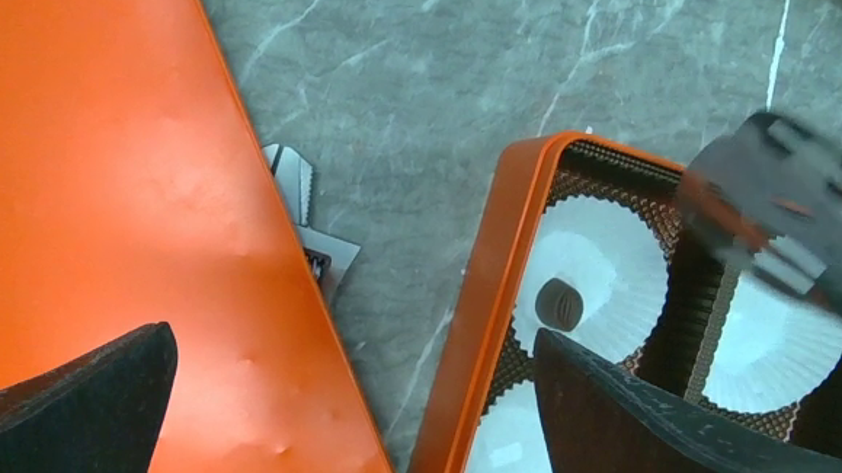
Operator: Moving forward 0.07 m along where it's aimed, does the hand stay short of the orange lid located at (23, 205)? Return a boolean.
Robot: True
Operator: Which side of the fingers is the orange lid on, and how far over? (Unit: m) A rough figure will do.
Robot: 0.15 m to the left
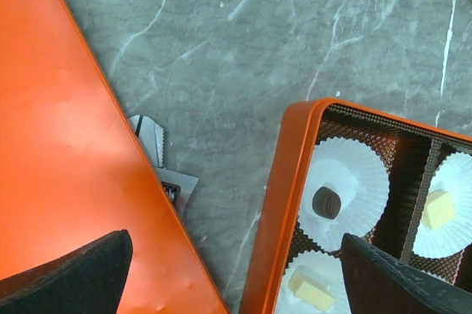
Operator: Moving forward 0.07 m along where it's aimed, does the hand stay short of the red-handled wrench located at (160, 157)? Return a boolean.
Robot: True
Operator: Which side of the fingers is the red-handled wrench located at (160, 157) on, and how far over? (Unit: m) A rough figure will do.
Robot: 0.06 m to the left
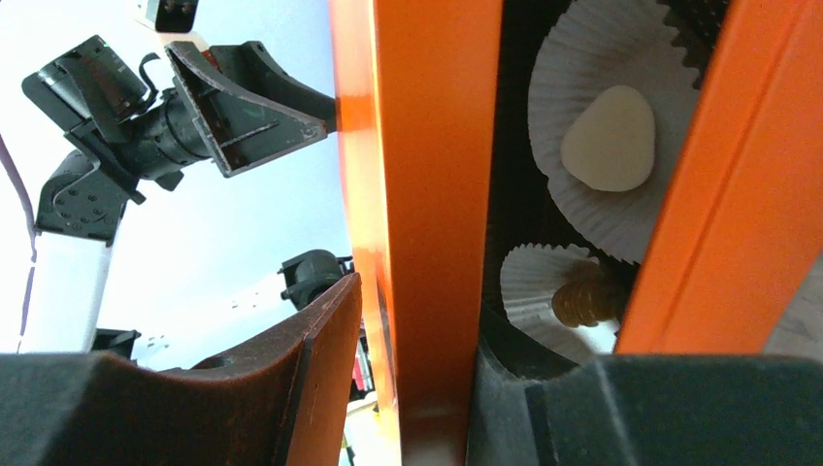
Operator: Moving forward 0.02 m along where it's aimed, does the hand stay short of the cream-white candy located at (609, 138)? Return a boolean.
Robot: True
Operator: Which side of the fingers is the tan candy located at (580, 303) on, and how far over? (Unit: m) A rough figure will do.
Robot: 0.08 m to the right
